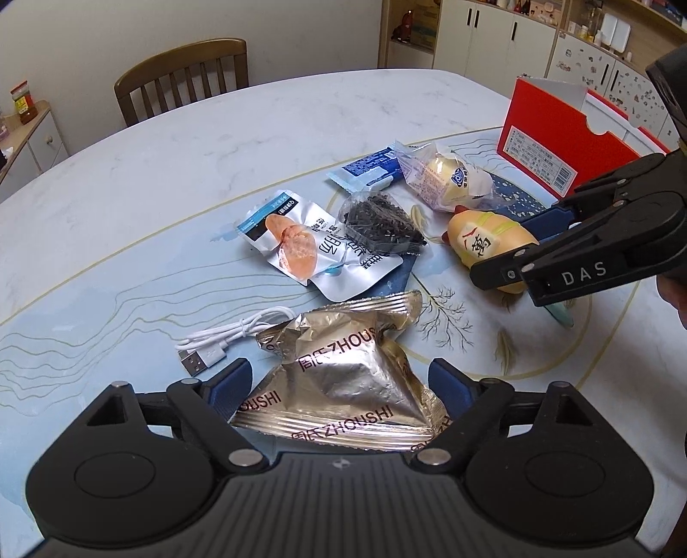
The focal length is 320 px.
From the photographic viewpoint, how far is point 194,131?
350mm

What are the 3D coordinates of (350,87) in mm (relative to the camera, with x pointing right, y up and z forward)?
(18, 317, 445)

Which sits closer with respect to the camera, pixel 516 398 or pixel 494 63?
pixel 516 398

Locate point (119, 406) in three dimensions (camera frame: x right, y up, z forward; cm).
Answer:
(-6.7, -3.7, 7.6)

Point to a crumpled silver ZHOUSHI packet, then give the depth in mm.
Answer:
(344, 378), 123 mm

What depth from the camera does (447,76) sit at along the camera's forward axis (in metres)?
0.543

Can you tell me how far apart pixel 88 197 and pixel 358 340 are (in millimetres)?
354

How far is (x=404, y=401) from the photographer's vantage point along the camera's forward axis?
4.62 inches

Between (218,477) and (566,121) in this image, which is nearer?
(218,477)

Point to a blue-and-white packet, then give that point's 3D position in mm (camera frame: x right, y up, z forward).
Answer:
(369, 170), at (27, 102, 270)

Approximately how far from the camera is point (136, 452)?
5.2cm

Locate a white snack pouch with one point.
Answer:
(292,253)

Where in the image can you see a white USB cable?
[212,353]

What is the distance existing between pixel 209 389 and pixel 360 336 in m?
0.064

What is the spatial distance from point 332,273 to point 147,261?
149mm

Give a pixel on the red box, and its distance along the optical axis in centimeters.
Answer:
[545,133], 26.7 centimeters

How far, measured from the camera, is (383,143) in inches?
13.01

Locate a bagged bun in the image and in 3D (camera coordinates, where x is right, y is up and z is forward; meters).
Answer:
(447, 180), at (0.083, 0.081, 0.228)

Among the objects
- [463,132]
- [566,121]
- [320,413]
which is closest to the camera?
[320,413]

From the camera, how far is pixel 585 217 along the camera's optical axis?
0.520 feet

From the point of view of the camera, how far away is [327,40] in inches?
37.28

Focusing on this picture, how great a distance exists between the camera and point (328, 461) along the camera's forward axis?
0.059m

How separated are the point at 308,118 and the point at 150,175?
20.4 cm
